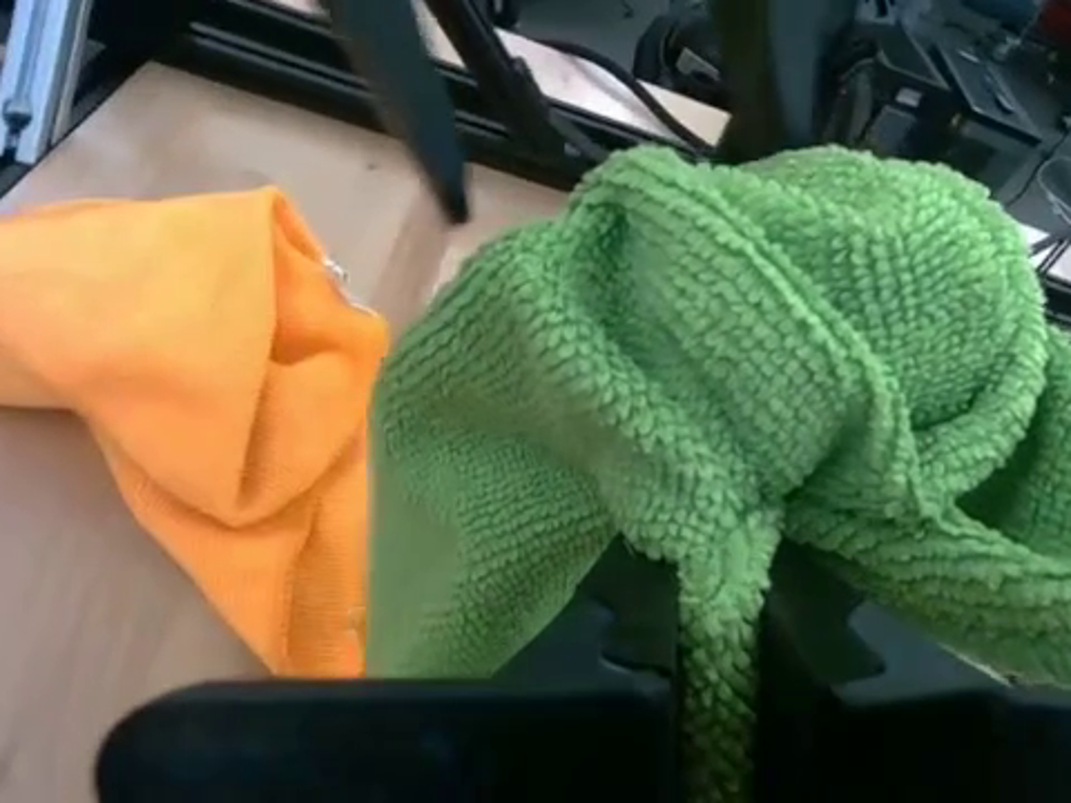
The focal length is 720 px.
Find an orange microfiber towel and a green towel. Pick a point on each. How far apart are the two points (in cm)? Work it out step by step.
Orange microfiber towel: pixel (166, 322), depth ≈ 24.5 cm
Green towel: pixel (735, 364), depth ≈ 8.6 cm
Difference in the image plane ≈ 17.4 cm
Depth difference = 24.5 - 8.6 = 15.9 cm
Total distance = sqrt(difference in the image plane^2 + depth difference^2) = sqrt(17.4^2 + 15.9^2) = 23.6 cm
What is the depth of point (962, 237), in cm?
9.0
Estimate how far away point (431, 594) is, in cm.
11.1
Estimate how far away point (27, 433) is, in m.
0.25
